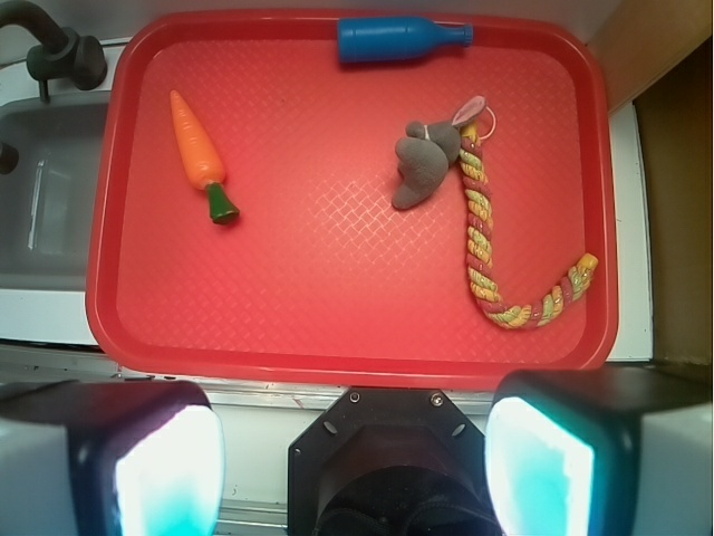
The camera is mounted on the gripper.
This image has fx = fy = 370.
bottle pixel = [399, 39]
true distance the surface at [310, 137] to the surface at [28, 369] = 32.5 cm
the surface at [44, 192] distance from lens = 32.4 cm
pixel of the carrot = [198, 153]
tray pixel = [334, 323]
